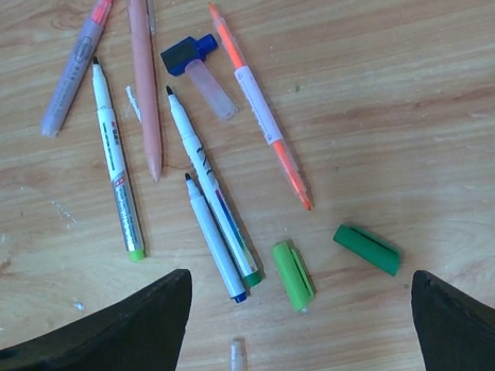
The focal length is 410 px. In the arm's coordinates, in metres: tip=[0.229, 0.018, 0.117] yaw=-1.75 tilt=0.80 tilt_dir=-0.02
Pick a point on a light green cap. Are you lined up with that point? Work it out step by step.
Light green cap: at (299, 286)
Spot straight below the gripper: (321, 243)
Offset right in the picture: about -0.013 m
Offset up in the picture: about -0.026 m
Picture right, in the arm's axes = (cos(yaw), sin(yaw)) = (cos(-1.75), sin(-1.75)) = (-0.178, -0.984)
Picture up, in the arm's axes = (-sin(yaw), cos(yaw)) = (0.984, -0.178)
Move = offset right * picture right + offset up * picture up = -0.013 * (-0.178, -0.984) + (-0.026) * (0.984, -0.178) = (-0.023, 0.017) m
Target = tip + move = (0.229, 0.018) + (-0.023, 0.017) = (0.206, 0.035) m
Distance to move = sqrt((-0.023)^2 + 0.017^2) = 0.029 m
Lined up (within 0.02 m)? 0.029 >= 0.02, so no
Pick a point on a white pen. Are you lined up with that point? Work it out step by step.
White pen: at (220, 254)
Spot straight below the gripper: (321, 243)
Offset right in the picture: about -0.062 m
Offset up in the picture: about -0.007 m
Picture right, in the arm's axes = (cos(yaw), sin(yaw)) = (cos(-1.75), sin(-1.75)) = (-0.178, -0.984)
Picture up, in the arm's axes = (-sin(yaw), cos(yaw)) = (0.984, -0.178)
Move = offset right * picture right + offset up * picture up = -0.062 * (-0.178, -0.984) + (-0.007) * (0.984, -0.178) = (0.004, 0.062) m
Target = tip + move = (0.229, 0.018) + (0.004, 0.062) = (0.233, 0.080) m
Distance to move = sqrt(0.004^2 + 0.062^2) = 0.062 m
Lined up (within 0.02 m)? 0.062 >= 0.02, so no
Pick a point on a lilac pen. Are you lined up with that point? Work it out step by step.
Lilac pen: at (92, 28)
Spot straight below the gripper: (321, 243)
Offset right in the picture: about -0.144 m
Offset up in the picture: about 0.135 m
Picture right, in the arm's axes = (cos(yaw), sin(yaw)) = (cos(-1.75), sin(-1.75)) = (-0.178, -0.984)
Picture up, in the arm's axes = (-sin(yaw), cos(yaw)) = (0.984, -0.178)
Move = offset right * picture right + offset up * picture up = -0.144 * (-0.178, -0.984) + 0.135 * (0.984, -0.178) = (0.158, 0.118) m
Target = tip + move = (0.229, 0.018) + (0.158, 0.118) = (0.387, 0.136) m
Distance to move = sqrt(0.158^2 + 0.118^2) = 0.197 m
Lined up (within 0.02 m)? 0.197 >= 0.02, so no
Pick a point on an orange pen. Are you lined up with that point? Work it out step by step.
Orange pen: at (244, 76)
Spot straight below the gripper: (321, 243)
Offset right in the picture: about -0.044 m
Offset up in the picture: about 0.100 m
Picture right, in the arm's axes = (cos(yaw), sin(yaw)) = (cos(-1.75), sin(-1.75)) = (-0.178, -0.984)
Picture up, in the arm's axes = (-sin(yaw), cos(yaw)) = (0.984, -0.178)
Move = offset right * picture right + offset up * picture up = -0.044 * (-0.178, -0.984) + 0.100 * (0.984, -0.178) = (0.106, 0.025) m
Target = tip + move = (0.229, 0.018) + (0.106, 0.025) = (0.335, 0.043) m
Distance to move = sqrt(0.106^2 + 0.025^2) = 0.109 m
Lined up (within 0.02 m)? 0.109 >= 0.02, so no
